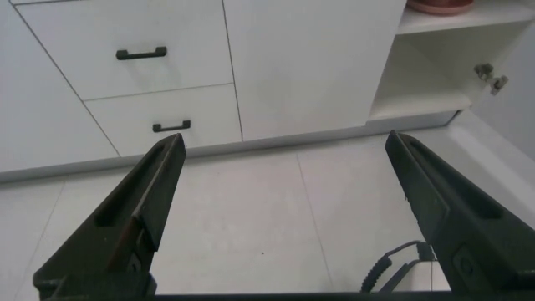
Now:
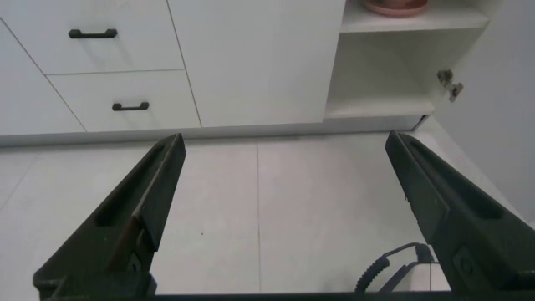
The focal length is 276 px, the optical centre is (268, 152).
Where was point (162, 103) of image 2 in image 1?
[205, 120]
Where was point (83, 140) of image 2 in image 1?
[111, 164]
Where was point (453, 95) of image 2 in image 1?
[495, 88]
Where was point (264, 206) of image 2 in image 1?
[319, 217]
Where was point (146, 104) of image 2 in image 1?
[188, 123]
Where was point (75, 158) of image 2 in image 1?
[107, 185]
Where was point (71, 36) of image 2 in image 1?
[118, 57]
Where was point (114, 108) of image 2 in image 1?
[154, 129]
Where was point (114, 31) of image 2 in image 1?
[164, 49]
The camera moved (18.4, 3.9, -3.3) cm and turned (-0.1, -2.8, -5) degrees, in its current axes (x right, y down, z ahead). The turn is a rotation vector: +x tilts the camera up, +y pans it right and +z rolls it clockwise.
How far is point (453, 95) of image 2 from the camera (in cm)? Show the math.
Same point in image 1: (495, 88)
Lens distortion: small
Without the rotation = (495, 88) rotated by (0.1, 2.8, 5) degrees = (524, 106)
Parallax in x = 524 - 453 = 71 px
Pixels from centre = 524 - 268 = 256 px
Depth = (focal length · move right - pixels from centre · move ahead) / parallax = (276 · 18.4 - 256 · (-3.3)) / 71 = (5078.4 - (-844.8)) / 71 = 5923.2 / 71 = 83.4 cm
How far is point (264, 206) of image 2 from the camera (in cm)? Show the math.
Same point in image 1: (319, 217)
Lens distortion: small
Without the rotation = (319, 217) rotated by (0.1, 2.8, 5) degrees = (327, 222)
Parallax in x = 327 - 264 = 63 px
Pixels from centre = 327 - 268 = 59 px
Depth = (focal length · move right - pixels from centre · move ahead) / parallax = (276 · 18.4 - 59 · (-3.3)) / 63 = (5078.4 - (-194.7)) / 63 = 5273.1 / 63 = 83.7 cm
